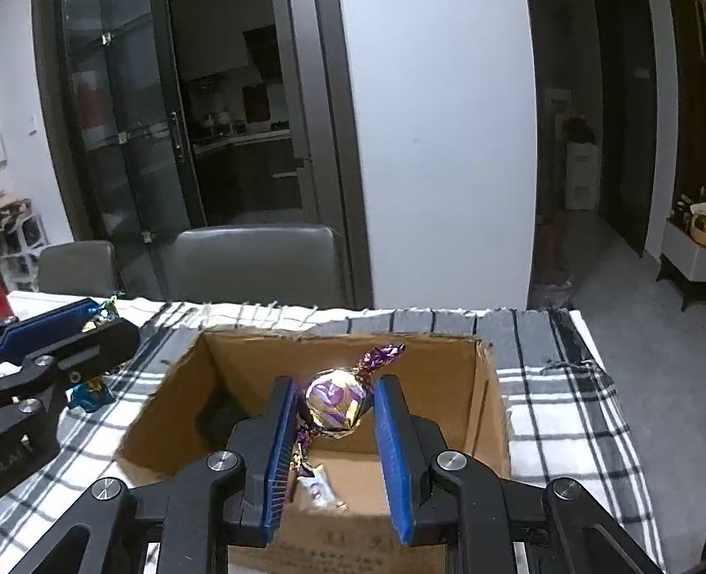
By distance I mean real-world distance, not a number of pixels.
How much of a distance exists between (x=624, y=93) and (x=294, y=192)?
2.836m

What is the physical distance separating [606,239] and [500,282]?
66.46 inches

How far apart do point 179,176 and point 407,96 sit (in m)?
0.986

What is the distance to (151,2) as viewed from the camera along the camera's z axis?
1126mm

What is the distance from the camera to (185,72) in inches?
122.99

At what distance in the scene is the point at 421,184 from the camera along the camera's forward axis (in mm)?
1238

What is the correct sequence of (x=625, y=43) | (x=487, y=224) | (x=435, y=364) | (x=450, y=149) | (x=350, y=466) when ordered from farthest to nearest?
(x=625, y=43)
(x=487, y=224)
(x=450, y=149)
(x=350, y=466)
(x=435, y=364)

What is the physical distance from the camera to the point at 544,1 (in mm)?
2363

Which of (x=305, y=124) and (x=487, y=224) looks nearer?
(x=487, y=224)

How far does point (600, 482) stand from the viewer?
280 mm

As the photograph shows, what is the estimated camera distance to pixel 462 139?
1.137 metres

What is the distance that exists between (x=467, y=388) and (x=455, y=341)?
4.9 cm

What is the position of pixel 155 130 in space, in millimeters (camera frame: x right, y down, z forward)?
(-842, -671, 1428)

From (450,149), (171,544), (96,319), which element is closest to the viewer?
(171,544)

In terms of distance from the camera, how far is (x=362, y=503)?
0.305m

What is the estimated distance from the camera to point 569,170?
2770 mm

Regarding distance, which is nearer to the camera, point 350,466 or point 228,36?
point 350,466

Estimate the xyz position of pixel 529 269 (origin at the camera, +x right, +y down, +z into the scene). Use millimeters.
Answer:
(630, -60, 1301)

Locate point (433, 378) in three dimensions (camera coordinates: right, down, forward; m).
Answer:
(0.062, 0.070, 0.291)

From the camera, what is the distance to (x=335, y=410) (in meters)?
0.115

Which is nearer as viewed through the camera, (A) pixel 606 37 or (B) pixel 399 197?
(B) pixel 399 197

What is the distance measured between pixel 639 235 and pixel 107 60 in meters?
3.242

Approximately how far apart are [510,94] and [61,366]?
4.126ft
